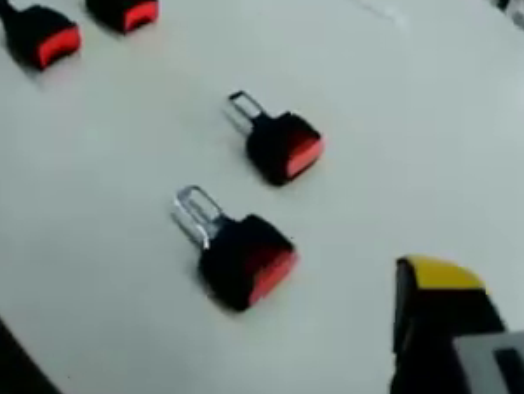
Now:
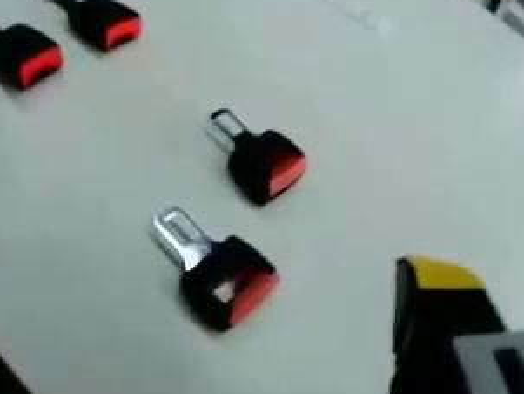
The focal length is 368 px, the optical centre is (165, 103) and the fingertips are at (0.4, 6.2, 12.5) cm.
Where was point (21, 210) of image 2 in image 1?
[38, 189]
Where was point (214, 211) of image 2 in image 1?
[233, 191]
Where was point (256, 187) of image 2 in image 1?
[275, 168]
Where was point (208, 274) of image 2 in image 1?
[227, 253]
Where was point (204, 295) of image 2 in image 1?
[224, 275]
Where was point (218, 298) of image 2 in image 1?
[237, 278]
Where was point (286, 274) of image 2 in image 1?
[305, 253]
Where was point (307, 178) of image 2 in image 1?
[324, 160]
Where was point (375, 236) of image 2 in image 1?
[388, 219]
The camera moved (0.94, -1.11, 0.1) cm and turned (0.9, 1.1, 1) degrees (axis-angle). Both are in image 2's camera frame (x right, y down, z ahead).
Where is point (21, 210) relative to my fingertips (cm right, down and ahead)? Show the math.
Same point in image 1: (38, 189)
Lens distortion: too large to triangulate
Estimated depth ≈ 23.7 cm
Right of the camera ≈ -10.1 cm
Down from the camera ≈ 7.5 cm
Offset = (right, down, depth) − fingertips = (-10.1, 7.5, 23.7) − (0.4, 6.2, 12.5) = (-10.5, 1.3, 11.2) cm
Would closing now pinch that exact spot? no
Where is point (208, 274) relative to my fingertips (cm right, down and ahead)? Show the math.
Same point in image 1: (227, 253)
Lens distortion: too large to triangulate
Estimated depth ≈ 20.2 cm
Right of the camera ≈ 2.5 cm
Down from the camera ≈ 10.2 cm
Offset = (right, down, depth) − fingertips = (2.5, 10.2, 20.2) − (0.4, 6.2, 12.5) = (2.1, 4.0, 7.7) cm
Would closing now pinch that exact spot? no
